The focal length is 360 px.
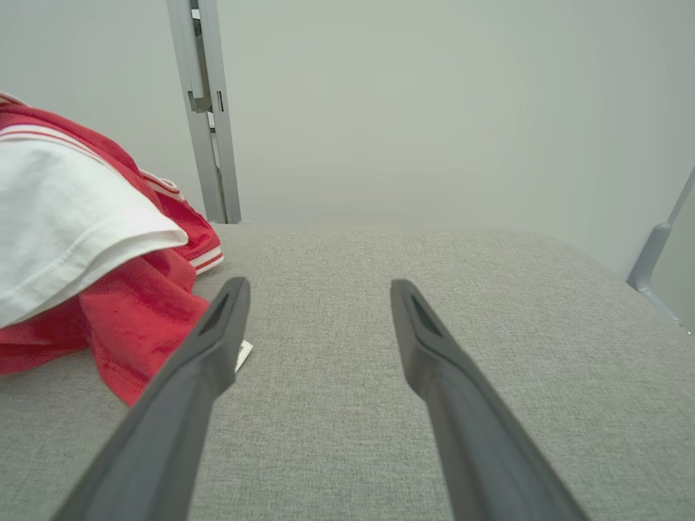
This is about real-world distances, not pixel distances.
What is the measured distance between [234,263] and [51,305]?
0.175 m

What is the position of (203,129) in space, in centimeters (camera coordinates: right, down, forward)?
(-27.7, -25.3, 66.7)

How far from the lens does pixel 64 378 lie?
222 mm

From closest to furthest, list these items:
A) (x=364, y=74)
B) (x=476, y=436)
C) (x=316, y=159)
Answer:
1. (x=476, y=436)
2. (x=364, y=74)
3. (x=316, y=159)

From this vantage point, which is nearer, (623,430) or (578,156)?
(623,430)

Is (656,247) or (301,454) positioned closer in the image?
(301,454)

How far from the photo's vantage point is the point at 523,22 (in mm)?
622

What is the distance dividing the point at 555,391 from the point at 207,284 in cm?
28.3

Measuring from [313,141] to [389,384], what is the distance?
556mm

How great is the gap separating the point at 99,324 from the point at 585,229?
3.021 ft

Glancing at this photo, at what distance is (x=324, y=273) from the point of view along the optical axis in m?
0.350

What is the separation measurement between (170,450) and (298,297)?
25.6 cm

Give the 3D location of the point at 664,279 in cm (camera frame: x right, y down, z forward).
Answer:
(73.3, 4.5, 89.6)

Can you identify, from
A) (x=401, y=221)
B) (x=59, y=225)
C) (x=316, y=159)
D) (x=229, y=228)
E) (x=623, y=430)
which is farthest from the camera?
(x=401, y=221)

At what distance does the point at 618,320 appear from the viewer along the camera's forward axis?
33.1 cm

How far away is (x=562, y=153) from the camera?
0.742 metres

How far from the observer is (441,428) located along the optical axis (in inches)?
2.93

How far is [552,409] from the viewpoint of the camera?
0.792 feet

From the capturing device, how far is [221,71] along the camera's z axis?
61.9cm

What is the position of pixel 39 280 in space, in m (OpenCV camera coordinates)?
(-0.181, 0.012, 0.190)

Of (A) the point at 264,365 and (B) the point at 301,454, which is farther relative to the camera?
(A) the point at 264,365

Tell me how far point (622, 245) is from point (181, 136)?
0.976 metres

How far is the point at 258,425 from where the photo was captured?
212 mm
